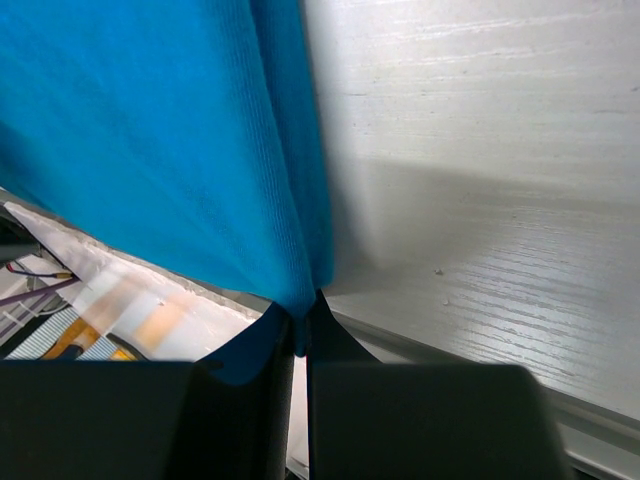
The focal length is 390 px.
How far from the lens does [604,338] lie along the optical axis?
0.087m

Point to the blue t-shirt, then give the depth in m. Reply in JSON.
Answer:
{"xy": [150, 130], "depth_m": 0.123}

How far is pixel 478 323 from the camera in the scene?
10.9 cm

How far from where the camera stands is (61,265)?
1.389 feet

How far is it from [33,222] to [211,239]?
0.281 meters

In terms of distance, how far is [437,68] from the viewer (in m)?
0.065

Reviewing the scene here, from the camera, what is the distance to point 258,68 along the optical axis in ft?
0.266

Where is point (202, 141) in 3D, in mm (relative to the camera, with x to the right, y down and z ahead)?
(-33, -29, 109)

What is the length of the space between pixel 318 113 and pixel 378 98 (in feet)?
0.052

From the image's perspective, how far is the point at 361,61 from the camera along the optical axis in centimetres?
7.1

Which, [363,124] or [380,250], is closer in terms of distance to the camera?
[363,124]

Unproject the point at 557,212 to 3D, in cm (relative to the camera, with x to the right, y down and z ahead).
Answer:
(4.4, -0.6, 7.2)

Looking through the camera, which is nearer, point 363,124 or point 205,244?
point 363,124

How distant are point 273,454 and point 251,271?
82mm

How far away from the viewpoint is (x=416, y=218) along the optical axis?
0.092 meters

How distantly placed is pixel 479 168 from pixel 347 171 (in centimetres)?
3.1

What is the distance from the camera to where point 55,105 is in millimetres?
152

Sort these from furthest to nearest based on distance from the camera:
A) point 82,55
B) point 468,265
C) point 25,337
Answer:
point 25,337, point 82,55, point 468,265
